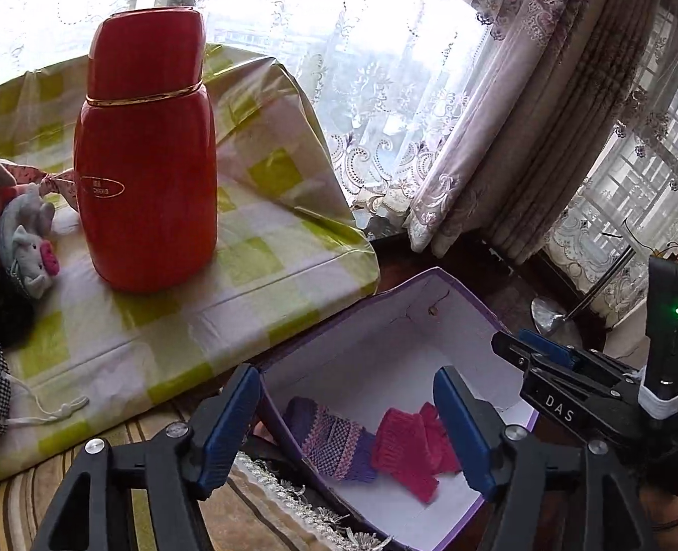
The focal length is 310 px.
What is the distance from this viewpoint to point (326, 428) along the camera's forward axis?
315mm

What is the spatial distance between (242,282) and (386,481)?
277 mm

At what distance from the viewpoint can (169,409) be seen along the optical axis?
202 millimetres

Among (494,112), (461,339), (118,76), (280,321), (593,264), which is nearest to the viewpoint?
(118,76)

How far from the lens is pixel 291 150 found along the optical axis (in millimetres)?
361

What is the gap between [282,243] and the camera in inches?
13.02

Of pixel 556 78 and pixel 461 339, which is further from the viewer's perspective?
pixel 556 78

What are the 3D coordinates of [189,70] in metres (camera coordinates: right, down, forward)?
(-0.102, -0.141, 0.160)

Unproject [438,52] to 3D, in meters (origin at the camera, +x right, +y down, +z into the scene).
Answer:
(0.309, -0.709, 0.758)

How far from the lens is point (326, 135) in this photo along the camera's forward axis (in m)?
0.883

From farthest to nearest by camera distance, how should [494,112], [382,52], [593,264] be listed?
[593,264]
[494,112]
[382,52]

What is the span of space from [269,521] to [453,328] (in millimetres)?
388

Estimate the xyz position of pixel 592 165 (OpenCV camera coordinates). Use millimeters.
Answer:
(1232, -556, 1064)

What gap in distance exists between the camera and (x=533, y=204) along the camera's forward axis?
1.380 meters

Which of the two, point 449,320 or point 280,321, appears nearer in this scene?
point 280,321

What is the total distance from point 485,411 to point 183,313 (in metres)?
0.238

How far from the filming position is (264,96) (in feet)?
1.140

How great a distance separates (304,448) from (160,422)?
0.161m

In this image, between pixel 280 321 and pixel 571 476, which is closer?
pixel 571 476

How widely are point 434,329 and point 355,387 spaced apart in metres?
0.168

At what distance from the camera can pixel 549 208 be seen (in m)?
1.311

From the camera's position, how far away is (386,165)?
3.692 feet

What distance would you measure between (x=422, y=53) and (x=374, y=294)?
82.5cm
